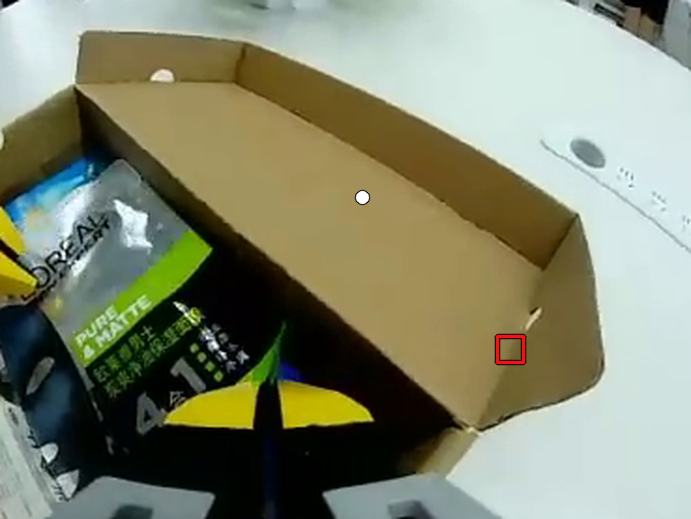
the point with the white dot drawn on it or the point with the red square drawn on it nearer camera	The point with the red square drawn on it.
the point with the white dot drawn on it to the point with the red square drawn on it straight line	10.7 centimeters.
